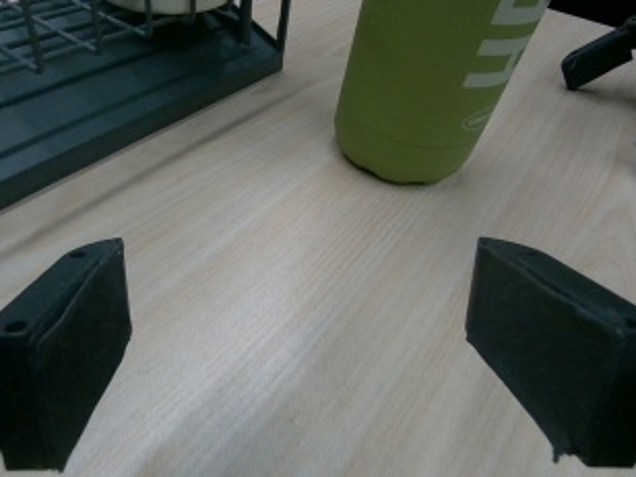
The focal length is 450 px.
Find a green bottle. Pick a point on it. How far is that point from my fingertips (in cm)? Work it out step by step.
Where the fingertips would meet: pixel (305, 254), depth ≈ 11.2 cm
Green bottle: pixel (444, 32), depth ≈ 16.3 cm
Ahead = object depth - fingertip depth = 16.3 - 11.2 = 5.1 cm
Right of the fingertips ≈ 5.6 cm
Down from the fingertips ≈ -7.9 cm
Straight-line distance = √(ahead² + right² + down²) = √(5.1² + 5.6² + (-7.9)²) = 10.9 cm
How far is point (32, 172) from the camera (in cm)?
18.3
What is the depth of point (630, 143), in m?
0.272
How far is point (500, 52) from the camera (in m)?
0.167
